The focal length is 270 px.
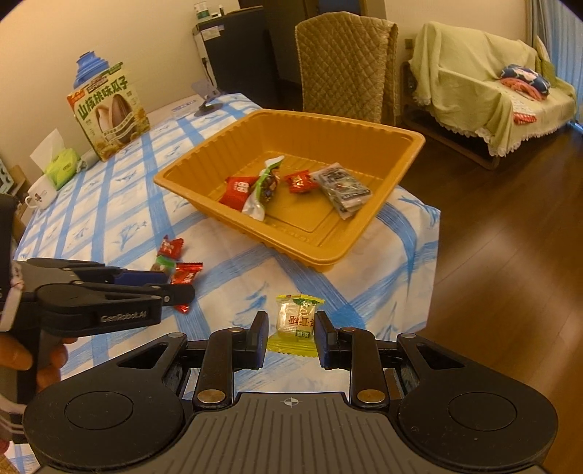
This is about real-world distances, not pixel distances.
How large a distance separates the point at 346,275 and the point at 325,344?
0.152 m

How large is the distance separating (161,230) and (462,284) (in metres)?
1.118

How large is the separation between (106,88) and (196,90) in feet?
0.896

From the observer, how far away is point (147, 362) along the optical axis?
7.4 centimetres

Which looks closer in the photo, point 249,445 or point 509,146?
point 249,445

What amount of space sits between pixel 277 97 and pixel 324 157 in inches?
38.22

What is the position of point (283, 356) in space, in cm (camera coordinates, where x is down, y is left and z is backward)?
(8.2, 0.6, -20.5)

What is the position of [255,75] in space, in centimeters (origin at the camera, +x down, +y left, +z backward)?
(-78.3, 15.4, -102.0)

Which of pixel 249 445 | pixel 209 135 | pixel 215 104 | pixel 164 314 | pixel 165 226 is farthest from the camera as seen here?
pixel 215 104

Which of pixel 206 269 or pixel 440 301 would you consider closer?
pixel 206 269

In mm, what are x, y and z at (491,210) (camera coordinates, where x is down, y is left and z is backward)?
(-230, -1107, -1194)

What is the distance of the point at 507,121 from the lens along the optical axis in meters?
1.048

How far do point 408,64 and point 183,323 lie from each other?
7.046 ft

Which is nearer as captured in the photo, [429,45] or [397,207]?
[397,207]

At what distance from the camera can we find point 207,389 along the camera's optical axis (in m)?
0.059

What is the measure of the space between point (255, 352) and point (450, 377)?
0.204ft

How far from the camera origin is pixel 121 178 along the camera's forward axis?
499 millimetres

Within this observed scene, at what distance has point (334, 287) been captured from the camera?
0.779ft

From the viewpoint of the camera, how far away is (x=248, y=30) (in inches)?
34.12

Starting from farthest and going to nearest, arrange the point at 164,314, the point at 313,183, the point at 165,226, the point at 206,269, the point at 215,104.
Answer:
the point at 215,104, the point at 165,226, the point at 313,183, the point at 206,269, the point at 164,314

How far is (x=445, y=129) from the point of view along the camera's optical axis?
1.671 meters

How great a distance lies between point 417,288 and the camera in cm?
30.3

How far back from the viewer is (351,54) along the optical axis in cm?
67.1
